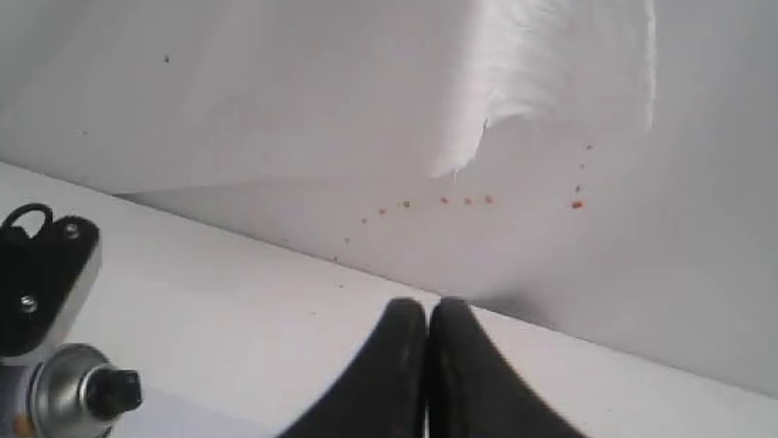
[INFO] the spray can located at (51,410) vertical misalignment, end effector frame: 5.3 inches down
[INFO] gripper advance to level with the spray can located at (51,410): 6.7 inches
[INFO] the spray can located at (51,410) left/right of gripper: Left
